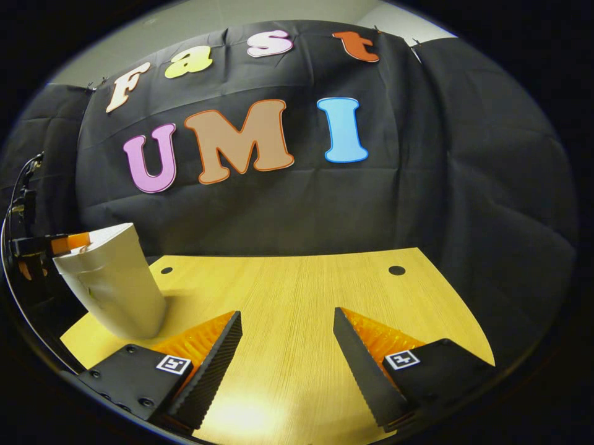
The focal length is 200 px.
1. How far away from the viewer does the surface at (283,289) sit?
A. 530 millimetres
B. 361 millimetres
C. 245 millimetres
A. 530 millimetres
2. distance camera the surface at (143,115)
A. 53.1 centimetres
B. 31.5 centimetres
A. 53.1 centimetres
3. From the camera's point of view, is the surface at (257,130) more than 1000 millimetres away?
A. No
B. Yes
A. No
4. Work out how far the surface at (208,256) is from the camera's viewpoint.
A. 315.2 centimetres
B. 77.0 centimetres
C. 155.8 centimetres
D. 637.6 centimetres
B. 77.0 centimetres
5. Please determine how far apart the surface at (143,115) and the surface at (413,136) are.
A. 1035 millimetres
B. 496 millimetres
A. 1035 millimetres
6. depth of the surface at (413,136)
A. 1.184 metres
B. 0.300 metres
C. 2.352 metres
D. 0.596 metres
D. 0.596 metres
